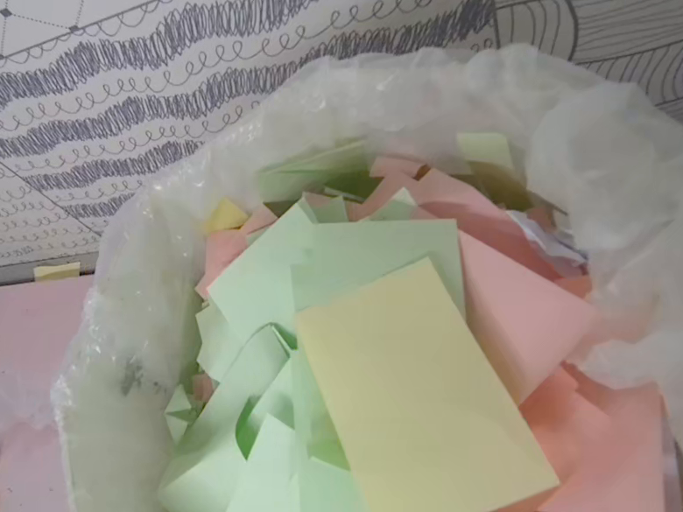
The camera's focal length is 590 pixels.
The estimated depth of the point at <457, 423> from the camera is 19 centimetres.
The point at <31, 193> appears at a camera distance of 52 centimetres.
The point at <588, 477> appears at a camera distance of 19 centimetres.
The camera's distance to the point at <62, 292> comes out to 62 centimetres.
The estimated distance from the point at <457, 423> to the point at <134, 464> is 13 centimetres.
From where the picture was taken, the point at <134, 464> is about 23 centimetres away.
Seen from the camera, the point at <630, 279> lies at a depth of 18 centimetres.
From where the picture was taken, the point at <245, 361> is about 23 centimetres away.
